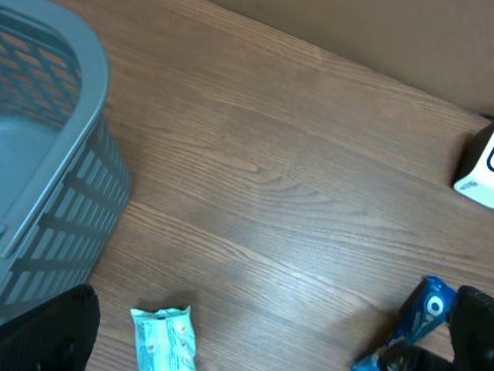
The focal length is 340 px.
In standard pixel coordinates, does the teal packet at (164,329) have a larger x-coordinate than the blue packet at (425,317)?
no

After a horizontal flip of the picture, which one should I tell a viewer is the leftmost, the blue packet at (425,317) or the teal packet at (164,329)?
the blue packet

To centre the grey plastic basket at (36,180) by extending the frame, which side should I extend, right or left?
left

